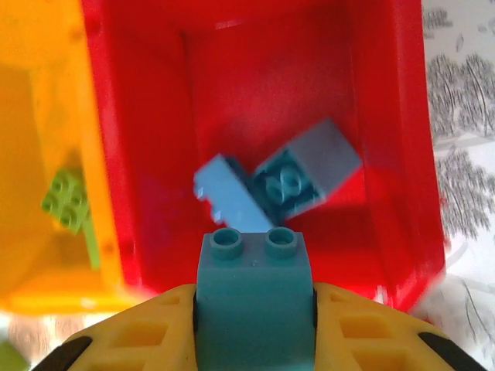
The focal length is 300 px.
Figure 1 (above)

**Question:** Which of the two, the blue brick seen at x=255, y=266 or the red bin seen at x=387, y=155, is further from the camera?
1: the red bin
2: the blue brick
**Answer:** 1

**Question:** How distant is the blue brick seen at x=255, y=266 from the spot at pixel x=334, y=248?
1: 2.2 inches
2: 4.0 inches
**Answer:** 2

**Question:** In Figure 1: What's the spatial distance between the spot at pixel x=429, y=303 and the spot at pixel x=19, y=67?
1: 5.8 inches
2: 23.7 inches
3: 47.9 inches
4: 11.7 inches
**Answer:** 4

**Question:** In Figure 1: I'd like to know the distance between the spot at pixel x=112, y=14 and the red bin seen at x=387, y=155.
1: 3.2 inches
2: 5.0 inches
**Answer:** 2

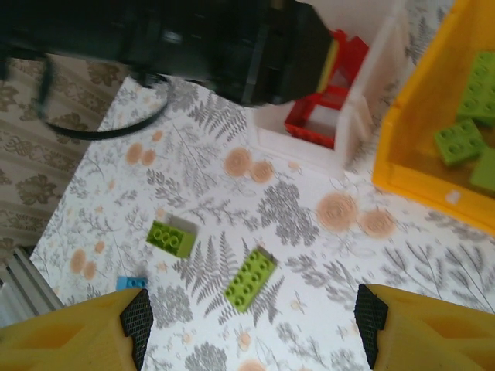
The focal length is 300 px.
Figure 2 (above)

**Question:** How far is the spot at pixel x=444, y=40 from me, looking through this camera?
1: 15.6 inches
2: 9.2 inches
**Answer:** 2

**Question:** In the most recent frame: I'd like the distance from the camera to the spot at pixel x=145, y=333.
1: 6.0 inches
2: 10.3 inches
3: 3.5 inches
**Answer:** 3

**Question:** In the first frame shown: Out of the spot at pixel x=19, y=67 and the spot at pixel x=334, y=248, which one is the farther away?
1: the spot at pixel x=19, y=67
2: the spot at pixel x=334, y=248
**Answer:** 1

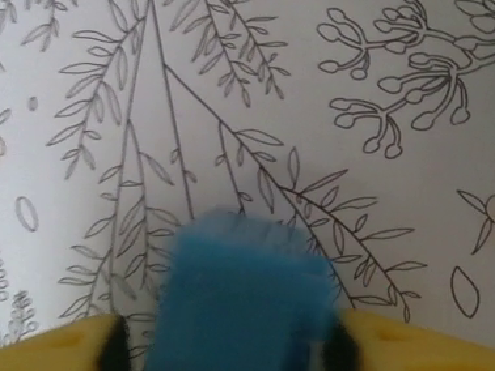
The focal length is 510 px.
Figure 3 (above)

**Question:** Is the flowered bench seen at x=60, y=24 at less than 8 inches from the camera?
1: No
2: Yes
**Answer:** 2

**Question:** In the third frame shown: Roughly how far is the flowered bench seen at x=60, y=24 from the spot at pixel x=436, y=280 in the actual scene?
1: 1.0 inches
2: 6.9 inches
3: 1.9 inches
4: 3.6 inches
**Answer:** 4

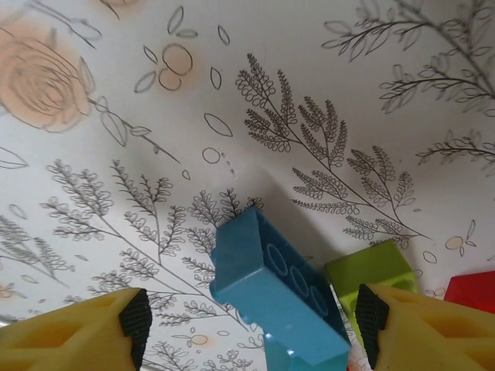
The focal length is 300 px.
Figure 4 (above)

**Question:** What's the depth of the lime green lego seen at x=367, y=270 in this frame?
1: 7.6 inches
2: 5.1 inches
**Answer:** 2

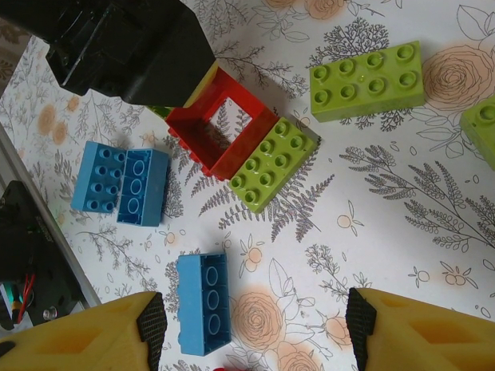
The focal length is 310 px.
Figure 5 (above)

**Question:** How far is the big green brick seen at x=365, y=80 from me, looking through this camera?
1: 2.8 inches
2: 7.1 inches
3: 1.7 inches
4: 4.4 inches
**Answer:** 2

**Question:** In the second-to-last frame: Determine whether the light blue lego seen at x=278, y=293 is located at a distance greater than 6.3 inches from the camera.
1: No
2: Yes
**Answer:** 1

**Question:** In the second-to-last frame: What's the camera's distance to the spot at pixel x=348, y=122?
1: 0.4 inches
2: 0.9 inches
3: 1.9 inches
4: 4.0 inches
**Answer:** 4

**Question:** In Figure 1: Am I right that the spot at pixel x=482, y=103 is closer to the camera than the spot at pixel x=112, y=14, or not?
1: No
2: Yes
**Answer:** 1

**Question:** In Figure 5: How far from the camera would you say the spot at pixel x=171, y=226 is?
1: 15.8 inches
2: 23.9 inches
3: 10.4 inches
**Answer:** 3

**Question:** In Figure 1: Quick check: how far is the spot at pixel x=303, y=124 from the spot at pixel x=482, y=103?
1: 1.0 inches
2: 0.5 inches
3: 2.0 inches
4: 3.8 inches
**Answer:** 4

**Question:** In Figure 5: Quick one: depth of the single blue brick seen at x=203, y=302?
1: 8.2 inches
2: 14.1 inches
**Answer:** 1

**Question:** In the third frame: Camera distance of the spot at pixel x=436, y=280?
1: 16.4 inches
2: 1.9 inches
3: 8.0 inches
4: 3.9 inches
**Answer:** 4

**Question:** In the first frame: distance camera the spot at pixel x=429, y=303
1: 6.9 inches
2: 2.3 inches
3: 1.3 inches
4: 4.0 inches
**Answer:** 1

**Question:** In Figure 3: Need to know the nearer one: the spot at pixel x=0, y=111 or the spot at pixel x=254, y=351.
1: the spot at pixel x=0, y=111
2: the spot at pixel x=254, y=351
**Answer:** 2

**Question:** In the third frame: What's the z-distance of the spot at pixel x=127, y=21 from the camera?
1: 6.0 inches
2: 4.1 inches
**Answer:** 2

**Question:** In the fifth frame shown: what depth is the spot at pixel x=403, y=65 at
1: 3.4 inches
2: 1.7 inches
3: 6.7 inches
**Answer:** 3

